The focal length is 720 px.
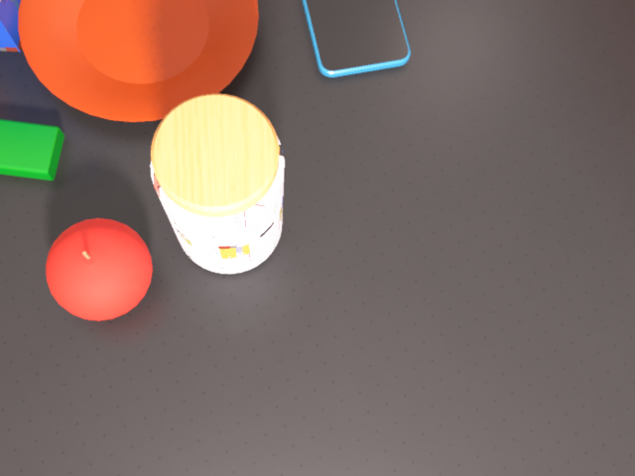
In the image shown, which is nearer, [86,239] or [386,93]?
[86,239]

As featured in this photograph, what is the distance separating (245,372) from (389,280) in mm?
123

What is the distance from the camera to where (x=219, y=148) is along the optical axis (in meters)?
0.401

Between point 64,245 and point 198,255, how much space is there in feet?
0.280

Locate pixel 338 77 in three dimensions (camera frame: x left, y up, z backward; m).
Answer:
(-0.017, 0.128, -0.573)

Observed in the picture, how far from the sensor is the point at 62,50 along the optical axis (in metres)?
0.555

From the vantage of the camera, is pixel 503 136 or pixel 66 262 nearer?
pixel 66 262

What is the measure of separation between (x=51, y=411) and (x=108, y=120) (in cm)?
21.8

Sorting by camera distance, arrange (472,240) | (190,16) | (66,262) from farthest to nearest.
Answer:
1. (190,16)
2. (472,240)
3. (66,262)

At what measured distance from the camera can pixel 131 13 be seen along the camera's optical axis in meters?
0.574

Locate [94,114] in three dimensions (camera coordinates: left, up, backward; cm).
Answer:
(16.4, 9.1, -53.1)

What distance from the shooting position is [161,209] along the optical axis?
21.03 inches

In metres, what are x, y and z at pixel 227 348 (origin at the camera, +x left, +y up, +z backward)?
(0.063, -0.078, -0.508)

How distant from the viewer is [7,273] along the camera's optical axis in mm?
514

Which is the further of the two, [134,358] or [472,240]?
[472,240]

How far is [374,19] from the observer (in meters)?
0.581

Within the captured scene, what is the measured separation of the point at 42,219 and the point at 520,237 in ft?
1.166

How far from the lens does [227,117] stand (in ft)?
1.333

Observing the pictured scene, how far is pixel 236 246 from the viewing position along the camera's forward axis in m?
0.453

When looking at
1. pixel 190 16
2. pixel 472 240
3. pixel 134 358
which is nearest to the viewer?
pixel 134 358

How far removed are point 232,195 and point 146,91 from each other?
200 millimetres

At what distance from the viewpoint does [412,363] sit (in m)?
0.513

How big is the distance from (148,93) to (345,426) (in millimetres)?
288
